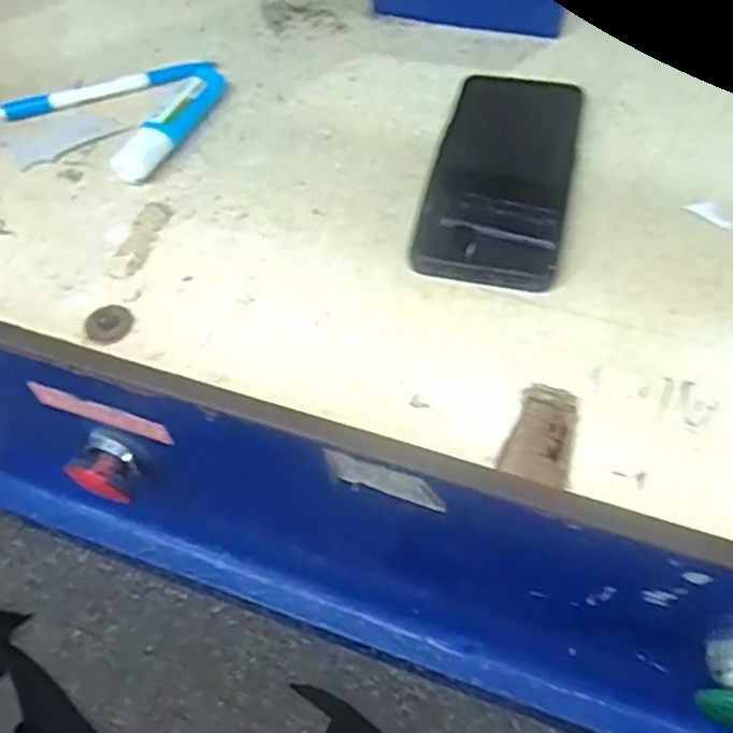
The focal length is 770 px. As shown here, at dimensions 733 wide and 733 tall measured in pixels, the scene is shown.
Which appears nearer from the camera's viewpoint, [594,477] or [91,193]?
[594,477]

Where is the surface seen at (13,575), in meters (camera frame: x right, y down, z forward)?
(-0.281, 0.166, 0.609)

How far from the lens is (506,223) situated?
1.321 ft

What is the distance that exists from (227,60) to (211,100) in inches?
2.58

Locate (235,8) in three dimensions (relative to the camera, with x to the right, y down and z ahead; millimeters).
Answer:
(-97, -265, 568)

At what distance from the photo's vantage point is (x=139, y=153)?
1.467 ft

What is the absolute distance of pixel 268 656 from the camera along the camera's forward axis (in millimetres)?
565

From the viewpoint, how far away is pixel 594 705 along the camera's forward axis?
440mm

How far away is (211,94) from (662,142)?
0.276 metres

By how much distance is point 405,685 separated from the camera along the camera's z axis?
1.804ft

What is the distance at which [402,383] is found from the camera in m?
0.354

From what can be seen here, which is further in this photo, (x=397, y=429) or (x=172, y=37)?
(x=172, y=37)

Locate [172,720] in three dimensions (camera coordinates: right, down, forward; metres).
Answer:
(-0.137, 0.251, 0.542)

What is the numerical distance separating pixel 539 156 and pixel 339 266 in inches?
5.26

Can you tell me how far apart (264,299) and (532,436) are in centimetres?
14.9

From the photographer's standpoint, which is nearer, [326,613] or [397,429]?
[397,429]

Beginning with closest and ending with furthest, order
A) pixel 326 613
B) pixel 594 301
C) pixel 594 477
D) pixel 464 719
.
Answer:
pixel 594 477
pixel 594 301
pixel 326 613
pixel 464 719

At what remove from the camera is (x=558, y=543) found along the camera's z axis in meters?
0.316

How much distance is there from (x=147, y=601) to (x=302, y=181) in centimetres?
35.0

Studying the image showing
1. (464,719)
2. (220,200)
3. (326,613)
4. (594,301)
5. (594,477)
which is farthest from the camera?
(464,719)

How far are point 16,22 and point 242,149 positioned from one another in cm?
26.7

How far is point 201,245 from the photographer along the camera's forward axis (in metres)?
0.413

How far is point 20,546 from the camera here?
24.58 inches
